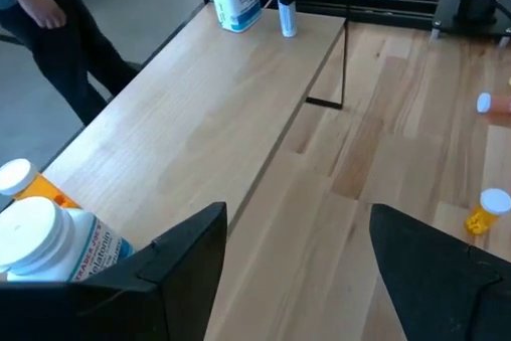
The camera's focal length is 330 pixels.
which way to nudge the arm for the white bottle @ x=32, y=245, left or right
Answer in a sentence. Measured against the claw, the white bottle @ x=32, y=245 lies left.
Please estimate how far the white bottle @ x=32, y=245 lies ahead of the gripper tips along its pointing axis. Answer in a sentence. The along-axis distance from the fingertips to the white bottle @ x=32, y=245 works out to 0.040m.
